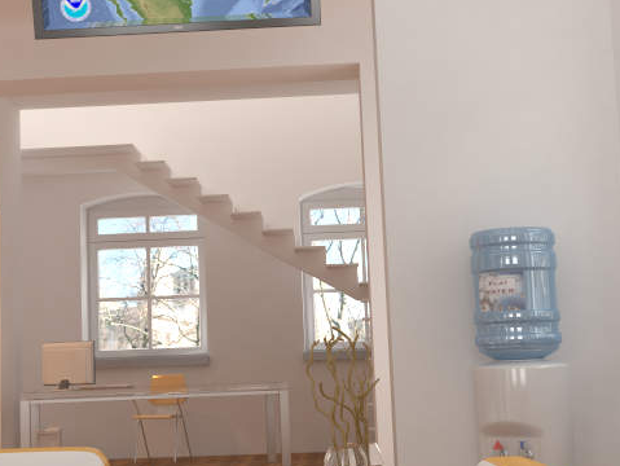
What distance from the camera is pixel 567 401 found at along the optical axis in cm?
498

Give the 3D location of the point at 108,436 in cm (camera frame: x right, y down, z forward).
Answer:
(-206, 208, 1170)

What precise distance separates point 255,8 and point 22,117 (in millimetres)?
7157

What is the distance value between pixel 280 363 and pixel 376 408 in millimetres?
3961

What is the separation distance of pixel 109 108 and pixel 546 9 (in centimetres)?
730

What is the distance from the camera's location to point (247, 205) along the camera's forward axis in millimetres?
11924

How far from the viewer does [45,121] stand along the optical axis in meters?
12.1

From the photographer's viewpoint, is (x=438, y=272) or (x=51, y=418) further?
(x=51, y=418)

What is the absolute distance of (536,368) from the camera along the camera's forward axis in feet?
16.1

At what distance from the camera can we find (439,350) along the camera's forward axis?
5.37 metres

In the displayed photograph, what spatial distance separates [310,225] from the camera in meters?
12.2

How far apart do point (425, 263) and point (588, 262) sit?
76 cm

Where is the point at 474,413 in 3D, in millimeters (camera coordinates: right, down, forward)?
(756, 831, 5340)

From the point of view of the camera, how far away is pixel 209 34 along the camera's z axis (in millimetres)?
8066

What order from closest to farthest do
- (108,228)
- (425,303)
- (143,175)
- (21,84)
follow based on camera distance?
(425,303) → (21,84) → (143,175) → (108,228)

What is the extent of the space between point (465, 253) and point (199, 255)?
23.1 ft

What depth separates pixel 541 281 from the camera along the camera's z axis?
197 inches

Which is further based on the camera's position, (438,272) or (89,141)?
(89,141)

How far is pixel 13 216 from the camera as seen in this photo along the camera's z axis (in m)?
10.5

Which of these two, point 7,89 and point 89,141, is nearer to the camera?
point 7,89

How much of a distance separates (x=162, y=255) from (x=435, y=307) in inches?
352

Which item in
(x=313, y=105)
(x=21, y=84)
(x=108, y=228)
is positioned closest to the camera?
(x=21, y=84)

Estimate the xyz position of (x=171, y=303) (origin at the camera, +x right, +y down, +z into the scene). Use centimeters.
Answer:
(-169, 86, 1393)
